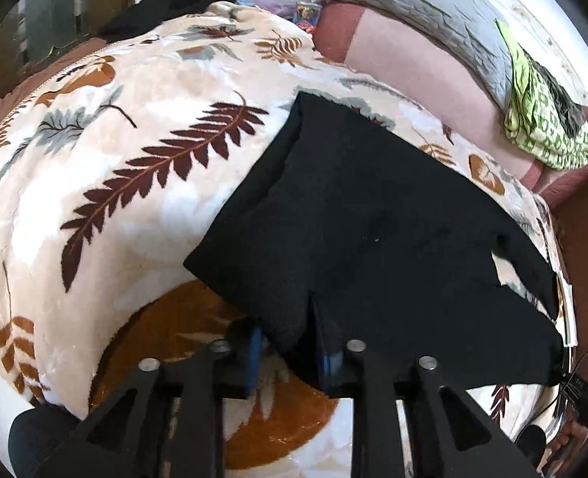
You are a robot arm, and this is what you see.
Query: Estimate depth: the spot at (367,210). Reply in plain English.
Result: Relative to the camera, the spot at (367,210) sits at a depth of 175 mm.
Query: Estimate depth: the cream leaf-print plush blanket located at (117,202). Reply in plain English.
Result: Relative to the camera, the cream leaf-print plush blanket located at (117,202) sits at a depth of 123 mm.
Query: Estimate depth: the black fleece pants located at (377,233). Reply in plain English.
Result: Relative to the camera, the black fleece pants located at (377,233) sits at a depth of 166 mm.
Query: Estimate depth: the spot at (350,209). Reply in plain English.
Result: Relative to the camera, the spot at (350,209) sits at a depth of 169 mm.
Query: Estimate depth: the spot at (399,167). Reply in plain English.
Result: Relative to the camera, the spot at (399,167) sits at a depth of 213 mm.
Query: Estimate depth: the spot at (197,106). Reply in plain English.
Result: Relative to the camera, the spot at (197,106) sits at a depth of 193 mm.
